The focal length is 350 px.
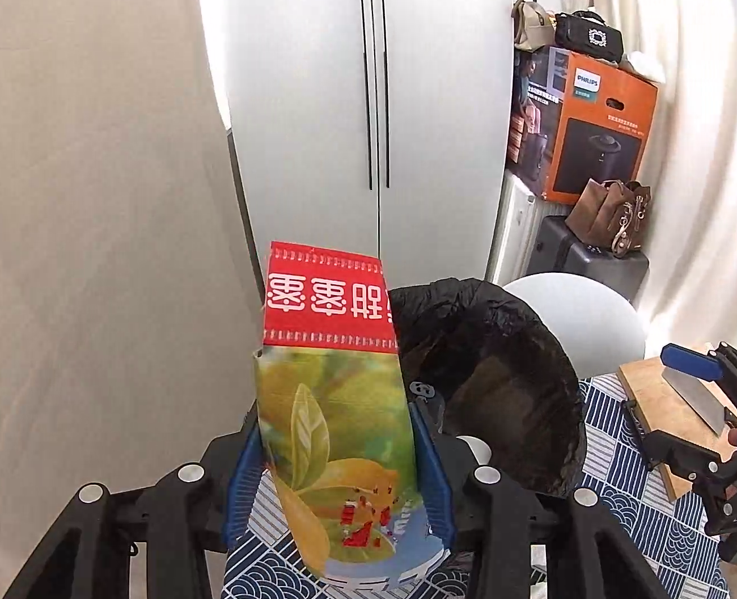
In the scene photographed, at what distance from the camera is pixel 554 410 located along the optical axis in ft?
0.89

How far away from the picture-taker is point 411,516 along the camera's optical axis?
93mm

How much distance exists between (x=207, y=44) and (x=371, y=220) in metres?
0.89

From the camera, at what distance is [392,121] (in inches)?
42.51

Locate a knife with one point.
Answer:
(698,401)

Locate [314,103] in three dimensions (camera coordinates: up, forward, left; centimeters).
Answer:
(64.8, 101.4, 16.4)

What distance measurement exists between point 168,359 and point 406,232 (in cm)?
102.3

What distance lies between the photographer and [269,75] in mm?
929

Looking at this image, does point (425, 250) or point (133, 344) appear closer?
point (133, 344)

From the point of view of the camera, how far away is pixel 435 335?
1.160ft

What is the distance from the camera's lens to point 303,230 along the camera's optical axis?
131.8 cm

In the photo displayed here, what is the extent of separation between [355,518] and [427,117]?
122.6cm

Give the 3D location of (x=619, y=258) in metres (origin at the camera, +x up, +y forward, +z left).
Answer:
(0.144, 0.913, -0.816)

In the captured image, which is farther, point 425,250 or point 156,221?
point 425,250

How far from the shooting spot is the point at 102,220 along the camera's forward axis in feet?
1.30

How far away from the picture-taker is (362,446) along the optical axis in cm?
8.7

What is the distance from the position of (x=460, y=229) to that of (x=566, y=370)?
1188 millimetres

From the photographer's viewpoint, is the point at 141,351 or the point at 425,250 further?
the point at 425,250
